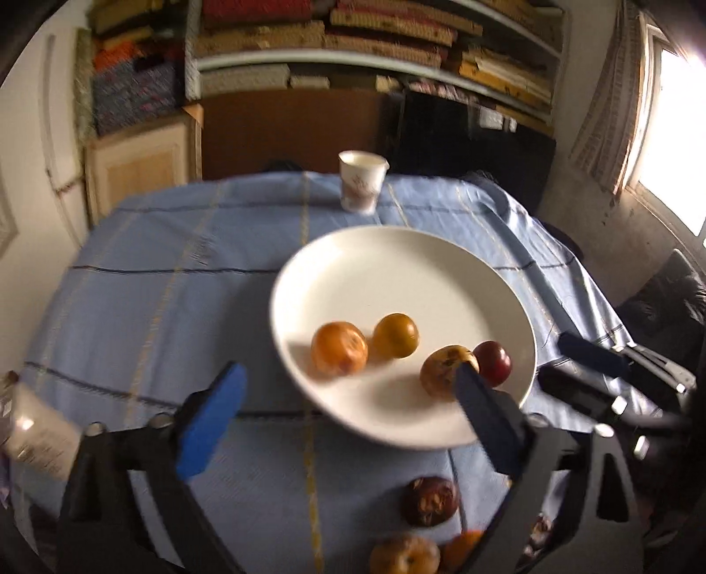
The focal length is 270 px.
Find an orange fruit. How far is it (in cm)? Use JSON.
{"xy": [338, 360], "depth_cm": 18.8}
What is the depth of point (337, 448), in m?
0.175
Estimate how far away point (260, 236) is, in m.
0.345
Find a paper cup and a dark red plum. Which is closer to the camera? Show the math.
Paper cup: pixel (362, 181), depth ≈ 37.0 cm
Dark red plum: pixel (493, 362), depth ≈ 19.2 cm
Compare the depths: 19.2 < 37.0
Closer to the camera: dark red plum
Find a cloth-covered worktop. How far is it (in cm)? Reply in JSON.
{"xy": [154, 287], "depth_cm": 25.8}
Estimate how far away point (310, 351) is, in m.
0.199
